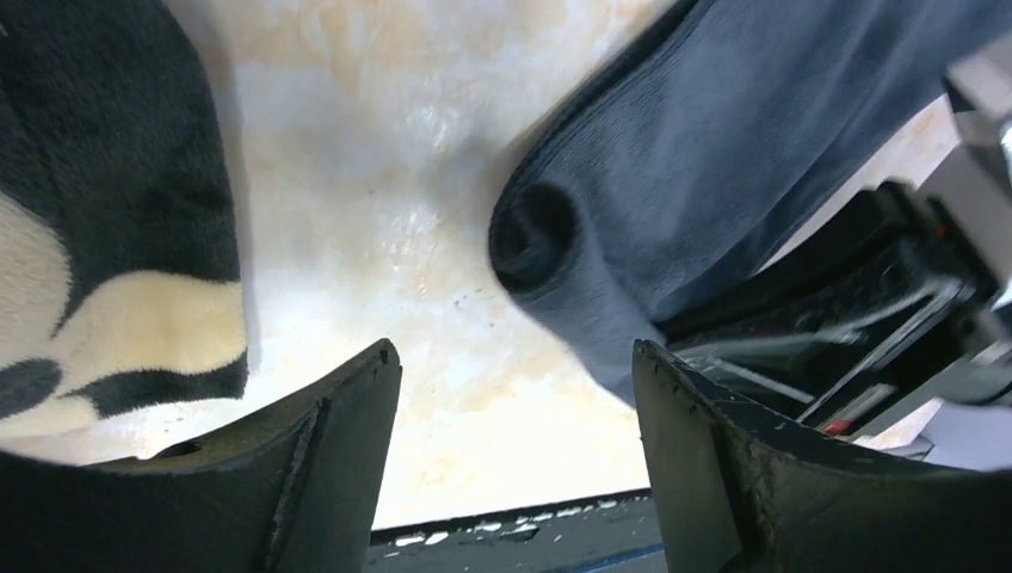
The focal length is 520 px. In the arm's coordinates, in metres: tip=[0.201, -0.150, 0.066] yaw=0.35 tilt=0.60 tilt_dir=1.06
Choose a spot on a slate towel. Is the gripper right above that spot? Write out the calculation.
Slate towel: at (693, 154)
Where the gripper would land: (445, 275)
Error right in the picture ~ 0.109 m
Error up in the picture ~ 0.035 m
Picture right, in the arm's axes = (cos(yaw), sin(yaw)) = (cos(0.35), sin(0.35)) = (0.939, 0.343)
Picture up, in the arm's axes = (-sin(yaw), cos(yaw)) = (-0.343, 0.939)
Move = error right * picture right + error up * picture up = 0.109 * (0.939, 0.343) + 0.035 * (-0.343, 0.939) = (0.090, 0.070) m
New position = tip + move = (0.201, -0.150) + (0.090, 0.070) = (0.291, -0.080) m
Distance to move = sqrt(0.090**2 + 0.070**2) = 0.114 m
Lined up (within 0.02 m)? 0.114 >= 0.02, so no
